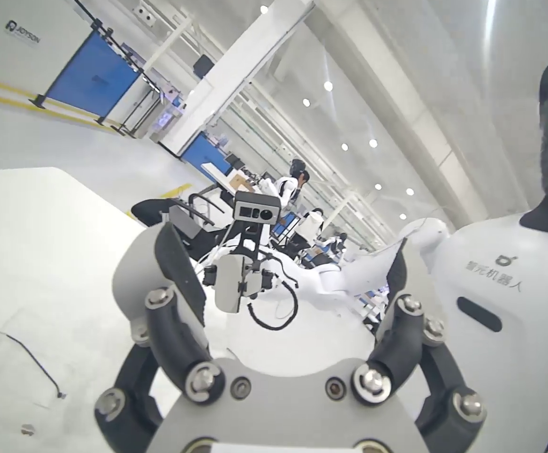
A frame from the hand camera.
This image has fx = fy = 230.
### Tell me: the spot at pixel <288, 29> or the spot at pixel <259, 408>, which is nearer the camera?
spot at pixel <259, 408>

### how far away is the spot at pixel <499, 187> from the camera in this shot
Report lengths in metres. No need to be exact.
3.5

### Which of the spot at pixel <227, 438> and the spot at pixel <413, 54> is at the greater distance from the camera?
spot at pixel <413, 54>

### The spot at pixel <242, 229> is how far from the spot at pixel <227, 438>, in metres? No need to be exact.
0.3

